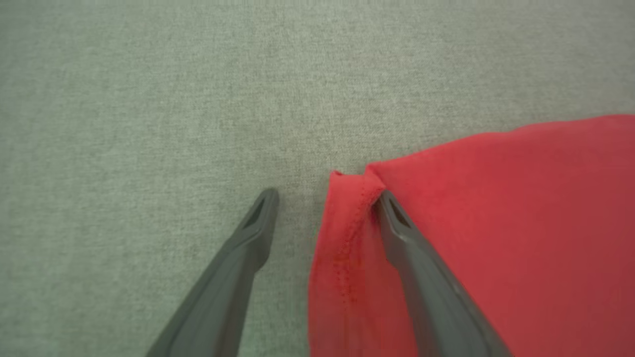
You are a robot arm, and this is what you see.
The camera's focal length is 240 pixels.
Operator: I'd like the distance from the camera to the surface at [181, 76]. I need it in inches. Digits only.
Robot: 4.7
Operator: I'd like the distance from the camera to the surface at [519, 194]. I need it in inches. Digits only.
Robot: 4.2
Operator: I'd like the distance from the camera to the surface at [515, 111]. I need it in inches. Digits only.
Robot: 4.8
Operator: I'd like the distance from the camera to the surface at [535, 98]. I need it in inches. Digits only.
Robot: 5.0
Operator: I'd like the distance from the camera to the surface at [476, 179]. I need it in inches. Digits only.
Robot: 4.2
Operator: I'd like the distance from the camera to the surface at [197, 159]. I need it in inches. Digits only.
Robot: 4.2
